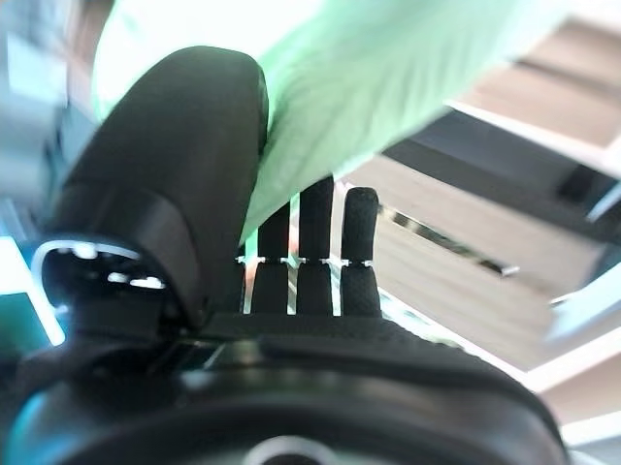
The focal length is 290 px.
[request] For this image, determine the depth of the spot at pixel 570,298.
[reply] Roughly 0.246 m from the viewpoint.
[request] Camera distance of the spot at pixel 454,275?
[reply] Roughly 0.271 m.
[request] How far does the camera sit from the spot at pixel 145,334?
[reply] It's roughly 0.054 m from the lens.
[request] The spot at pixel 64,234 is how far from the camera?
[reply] It's about 0.052 m away.
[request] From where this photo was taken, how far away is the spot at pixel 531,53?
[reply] Maybe 0.269 m.
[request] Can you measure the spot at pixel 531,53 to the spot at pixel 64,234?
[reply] About 0.382 m.
